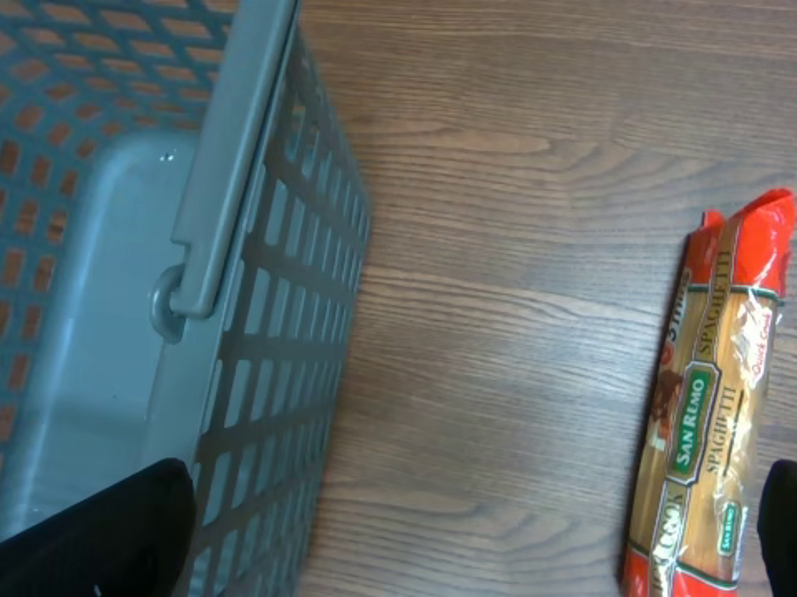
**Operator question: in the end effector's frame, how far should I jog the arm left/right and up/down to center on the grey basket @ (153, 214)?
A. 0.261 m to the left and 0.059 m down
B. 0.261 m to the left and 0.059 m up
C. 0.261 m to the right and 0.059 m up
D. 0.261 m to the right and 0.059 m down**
A

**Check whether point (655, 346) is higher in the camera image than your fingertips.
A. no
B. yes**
B

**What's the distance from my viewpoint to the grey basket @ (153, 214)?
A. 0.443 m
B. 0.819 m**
A

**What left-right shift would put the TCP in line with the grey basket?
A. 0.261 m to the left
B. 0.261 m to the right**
A

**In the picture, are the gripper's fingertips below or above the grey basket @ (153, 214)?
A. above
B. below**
B

